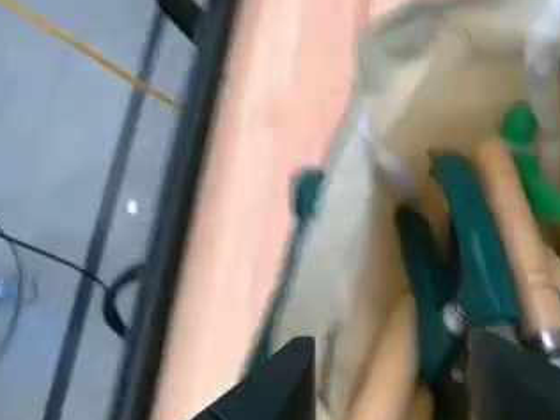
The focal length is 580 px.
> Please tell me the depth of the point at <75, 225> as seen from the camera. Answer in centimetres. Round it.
About 194 centimetres
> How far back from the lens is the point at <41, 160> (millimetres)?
About 2204 millimetres
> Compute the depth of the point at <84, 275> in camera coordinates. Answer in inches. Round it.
About 71 inches
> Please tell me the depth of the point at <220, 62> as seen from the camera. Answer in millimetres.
About 472 millimetres
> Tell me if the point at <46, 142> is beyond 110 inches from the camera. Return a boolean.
False
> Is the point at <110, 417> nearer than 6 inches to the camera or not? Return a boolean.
False
